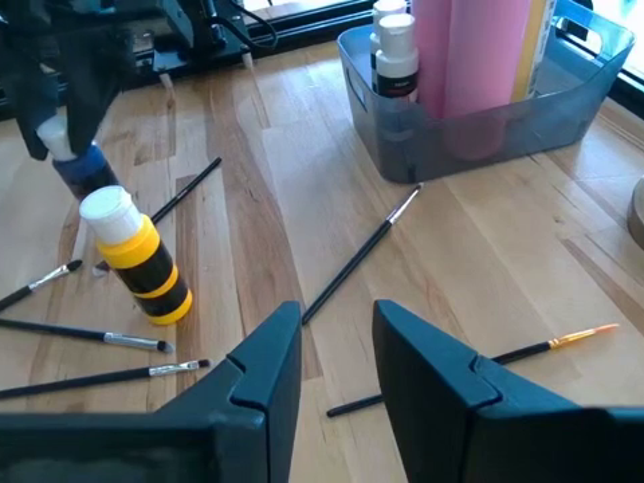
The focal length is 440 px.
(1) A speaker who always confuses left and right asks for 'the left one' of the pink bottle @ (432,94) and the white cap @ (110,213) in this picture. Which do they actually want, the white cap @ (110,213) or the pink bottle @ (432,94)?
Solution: the pink bottle
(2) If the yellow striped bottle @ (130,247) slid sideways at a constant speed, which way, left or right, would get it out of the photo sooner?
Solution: left
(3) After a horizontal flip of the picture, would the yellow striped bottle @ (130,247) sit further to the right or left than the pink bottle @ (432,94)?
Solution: right
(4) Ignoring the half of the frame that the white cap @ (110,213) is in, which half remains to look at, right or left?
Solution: right
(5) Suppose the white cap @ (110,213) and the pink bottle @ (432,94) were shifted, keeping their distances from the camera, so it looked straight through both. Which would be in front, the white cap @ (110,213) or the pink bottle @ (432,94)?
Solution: the white cap
